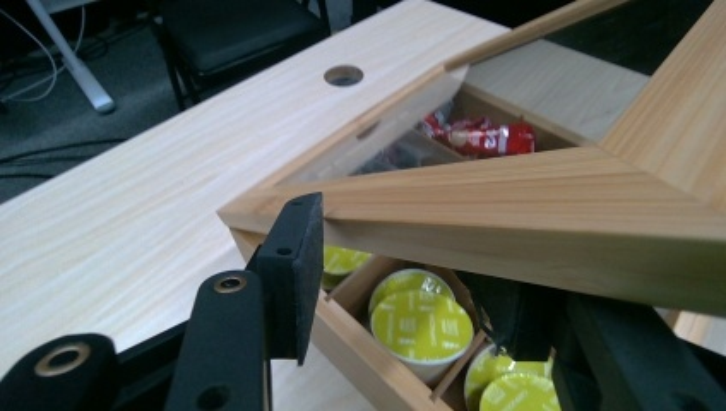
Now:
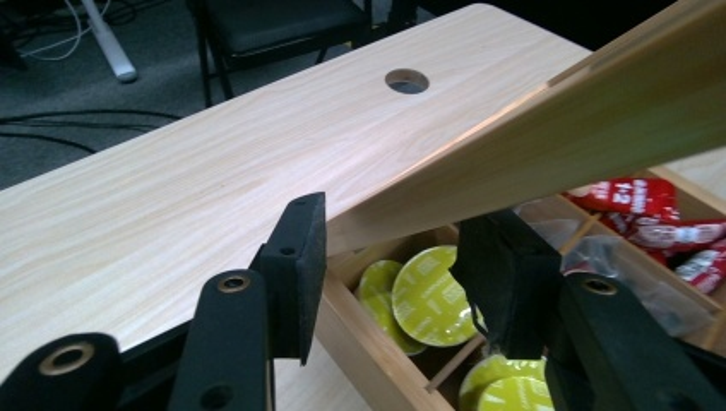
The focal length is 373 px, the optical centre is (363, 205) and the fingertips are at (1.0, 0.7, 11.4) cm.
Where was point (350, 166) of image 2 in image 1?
[293, 154]
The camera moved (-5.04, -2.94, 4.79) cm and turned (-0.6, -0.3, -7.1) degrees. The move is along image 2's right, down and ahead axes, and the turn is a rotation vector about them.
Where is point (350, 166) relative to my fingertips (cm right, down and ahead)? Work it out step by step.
Match in image 1: (293, 154)
Lens distortion: small
Without the rotation = (293, 154) rotated by (0.6, 0.3, 7.1) degrees = (302, 142)
Shift in x = 302 − 350 = -48 px
Pixels from centre = 302 − 363 = -61 px
Depth = (focal length × move right − pixels from centre × move ahead) ÷ shift = (373 × (-5.04) − (-61) × 4.79) ÷ (-48) = (-1879.92 − (-292.19)) ÷ (-48) = -1587.73 ÷ (-48) = 33.1 cm
Right of the camera = (x − centre x) × depth ÷ focal length = (350 − 363) × 33.1 ÷ 373 = -1.2 cm
Down from the camera = (y − centre y) × depth ÷ focal length = (166 − 205) × 33.1 ÷ 373 = -3.5 cm
From the fingertips = (right, down, depth) − fingertips = (-1.2, -3.5, 33.1) − (1.0, 0.7, 11.4) = (-2.2, -4.2, 21.7) cm
Between the fingers? no
